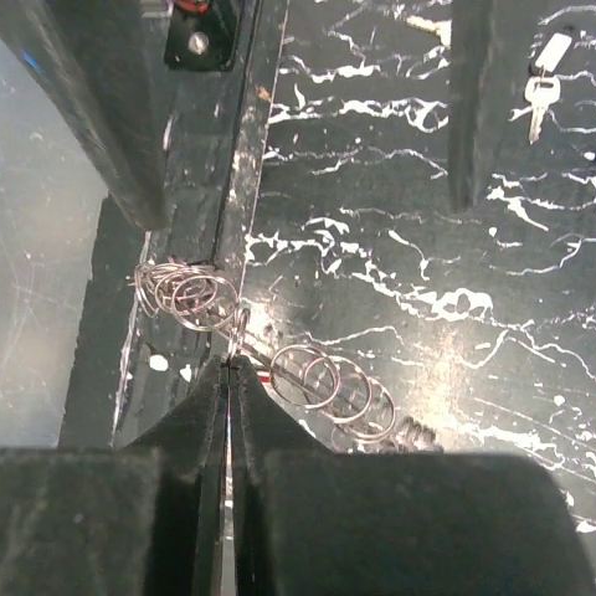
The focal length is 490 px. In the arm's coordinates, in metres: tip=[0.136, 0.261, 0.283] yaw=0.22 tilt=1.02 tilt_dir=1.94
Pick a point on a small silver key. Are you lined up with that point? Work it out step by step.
Small silver key: pixel (437, 27)
Spot straight below the gripper: (307, 369)
Gap right in the picture ≈ 0.116 m
Gap up in the picture ≈ 0.288 m
Picture right, in the arm's axes = (cos(yaw), sin(yaw)) = (cos(0.22), sin(0.22)) = (0.976, 0.218)
Picture up, in the arm's axes = (-sin(yaw), cos(yaw)) = (-0.218, 0.976)
Move = gap right × picture right + gap up × picture up = 0.116 × (0.976, 0.218) + 0.288 × (-0.218, 0.976) = (0.050, 0.306) m
New position = tip + move = (0.136, 0.261) + (0.050, 0.306) = (0.186, 0.567) m
Distance to move = √(0.050² + 0.306²) = 0.310 m
Lined up (within 0.02 m)? 0.310 ≥ 0.02, so no
